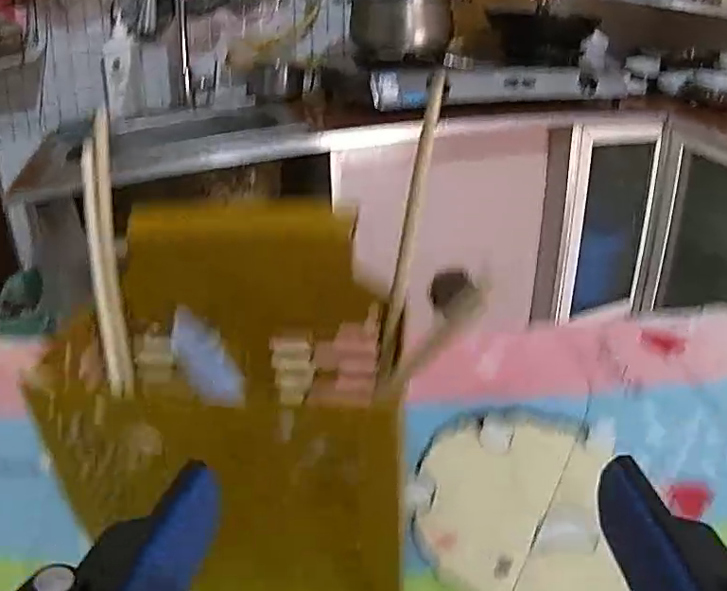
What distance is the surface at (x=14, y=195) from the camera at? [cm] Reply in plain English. Seen from the camera, the surface at (x=14, y=195) lies at a depth of 86.8 centimeters.
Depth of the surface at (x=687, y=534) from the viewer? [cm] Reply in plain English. The surface at (x=687, y=534) sits 7.9 centimeters from the camera.
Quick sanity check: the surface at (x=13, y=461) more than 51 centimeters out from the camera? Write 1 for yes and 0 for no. 0
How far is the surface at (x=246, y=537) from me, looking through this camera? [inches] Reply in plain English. The surface at (x=246, y=537) appears at a camera distance of 8.7 inches.
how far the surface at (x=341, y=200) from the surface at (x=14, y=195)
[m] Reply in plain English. Measured point to point, the surface at (x=341, y=200) and the surface at (x=14, y=195) are 0.619 meters apart.
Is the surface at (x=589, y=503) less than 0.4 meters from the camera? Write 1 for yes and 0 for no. 1
